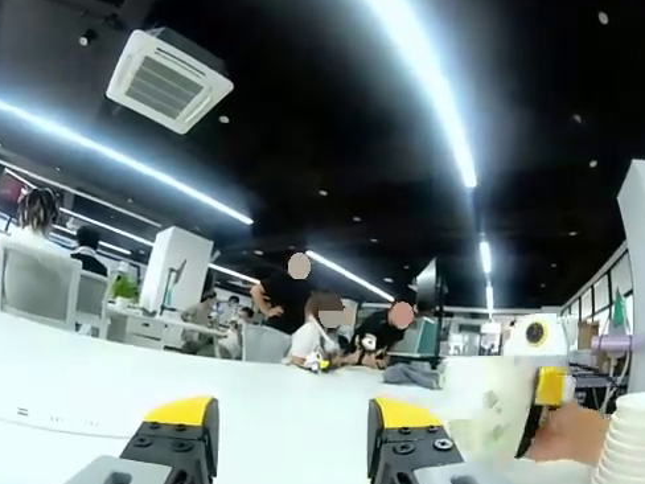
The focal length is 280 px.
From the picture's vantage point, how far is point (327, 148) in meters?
2.708

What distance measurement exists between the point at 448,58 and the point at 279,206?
2955 millimetres

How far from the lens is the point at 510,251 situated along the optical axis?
385.5 centimetres

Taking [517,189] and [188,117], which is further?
[517,189]

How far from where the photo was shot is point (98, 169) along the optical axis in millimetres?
3328

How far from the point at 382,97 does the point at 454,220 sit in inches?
83.02

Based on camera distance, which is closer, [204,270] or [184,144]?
[184,144]

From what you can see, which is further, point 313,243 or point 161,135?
point 313,243

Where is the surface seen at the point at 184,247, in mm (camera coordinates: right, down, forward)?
(-2874, 73, 5357)

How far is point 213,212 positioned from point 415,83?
3639 millimetres

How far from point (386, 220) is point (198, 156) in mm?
2570

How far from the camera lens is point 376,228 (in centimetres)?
408.4

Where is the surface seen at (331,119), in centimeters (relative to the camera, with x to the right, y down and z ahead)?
(9.3, -109.7, 234.4)

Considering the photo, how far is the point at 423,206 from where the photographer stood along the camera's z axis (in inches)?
132.41

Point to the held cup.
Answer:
(491, 409)

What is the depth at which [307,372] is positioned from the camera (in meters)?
1.081

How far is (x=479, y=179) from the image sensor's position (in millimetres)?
2643

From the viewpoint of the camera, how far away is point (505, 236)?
348.5 centimetres
